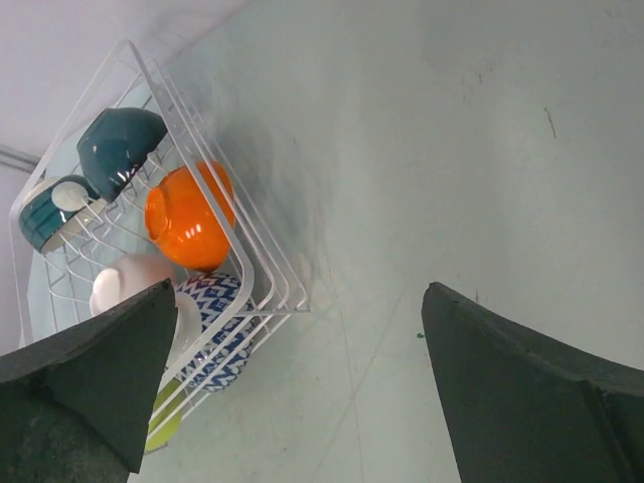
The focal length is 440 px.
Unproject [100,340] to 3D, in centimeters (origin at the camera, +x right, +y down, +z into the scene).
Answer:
(-4.8, 2.1, 9.1)

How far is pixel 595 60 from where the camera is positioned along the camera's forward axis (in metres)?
0.307

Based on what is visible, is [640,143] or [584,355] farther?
[640,143]

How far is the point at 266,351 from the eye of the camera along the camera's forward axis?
0.415m

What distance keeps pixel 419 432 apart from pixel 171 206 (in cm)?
28.3

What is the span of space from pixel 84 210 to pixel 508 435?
0.554 m

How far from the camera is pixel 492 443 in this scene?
0.319ft

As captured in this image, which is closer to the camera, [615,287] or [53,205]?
[615,287]

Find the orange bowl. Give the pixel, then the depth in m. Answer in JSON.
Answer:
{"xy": [189, 216], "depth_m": 0.396}

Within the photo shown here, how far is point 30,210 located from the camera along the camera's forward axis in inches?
20.02

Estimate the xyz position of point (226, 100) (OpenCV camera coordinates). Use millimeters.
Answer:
(-121, -179, 544)

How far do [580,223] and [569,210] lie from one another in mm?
11

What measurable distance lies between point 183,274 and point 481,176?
339mm

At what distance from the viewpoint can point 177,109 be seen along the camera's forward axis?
0.603 meters

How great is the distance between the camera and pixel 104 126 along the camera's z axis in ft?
1.525

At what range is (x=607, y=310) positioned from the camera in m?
0.270

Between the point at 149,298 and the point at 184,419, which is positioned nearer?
the point at 149,298

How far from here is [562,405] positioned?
0.072 metres
